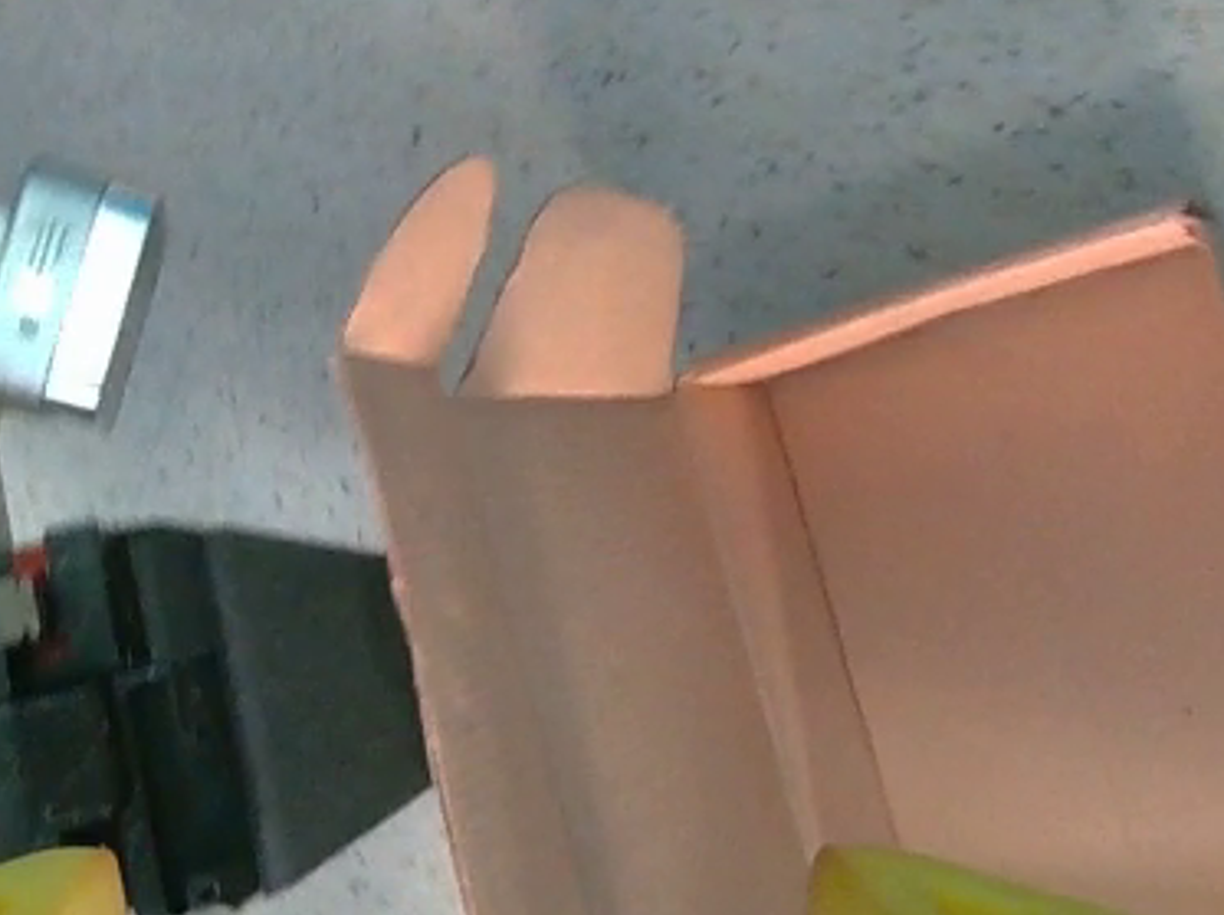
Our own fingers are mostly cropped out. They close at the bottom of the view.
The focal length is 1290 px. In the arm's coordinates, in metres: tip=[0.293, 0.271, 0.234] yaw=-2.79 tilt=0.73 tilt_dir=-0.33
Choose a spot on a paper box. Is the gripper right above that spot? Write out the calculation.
Paper box: at (946, 572)
Spot straight below the gripper: (1048, 569)
Gap right in the image ≈ -0.021 m
Gap up in the image ≈ -0.003 m
Image right, in the arm's axes = (cos(yaw), sin(yaw)) = (cos(-2.79), sin(-2.79)) = (-0.939, -0.344)
Image up, in the arm's axes = (-sin(yaw), cos(yaw)) = (0.344, -0.939)
Move = gap right · image right + gap up · image up = -0.021 · (-0.939, -0.344) + (-0.003) · (0.344, -0.939) = (0.019, 0.010) m
New position = tip + move = (0.293, 0.271) + (0.019, 0.010) = (0.312, 0.281) m
Length of the move = √(0.019² + 0.010²) = 0.021 m
Lined up (within 0.02 m)? 0.021 ≥ 0.02, so no
